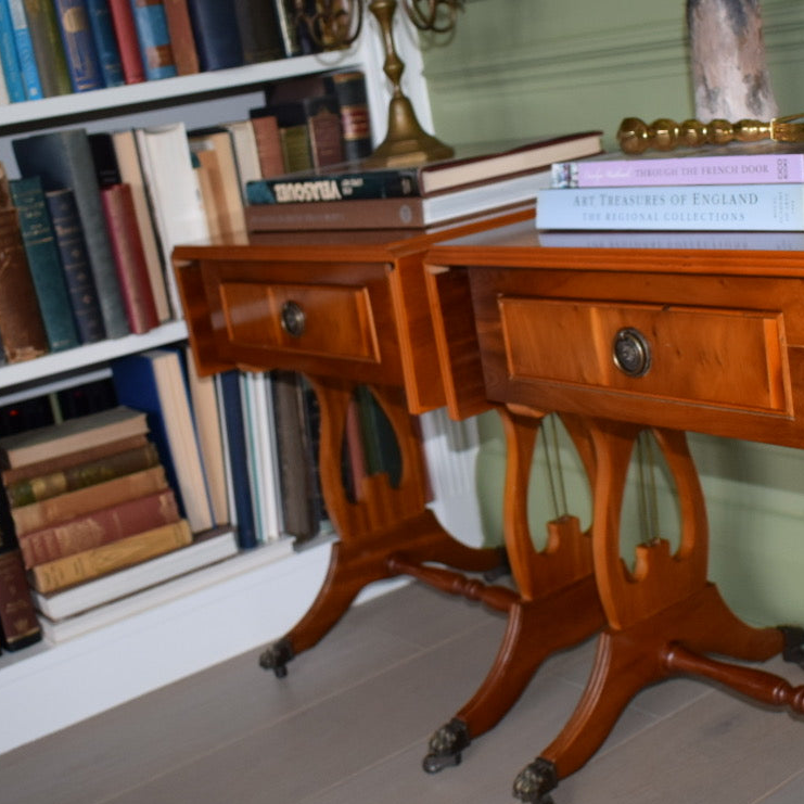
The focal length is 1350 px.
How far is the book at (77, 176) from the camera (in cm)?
181.8
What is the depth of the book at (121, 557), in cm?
188.1
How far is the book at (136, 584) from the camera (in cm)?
190.1
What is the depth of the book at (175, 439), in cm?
194.0
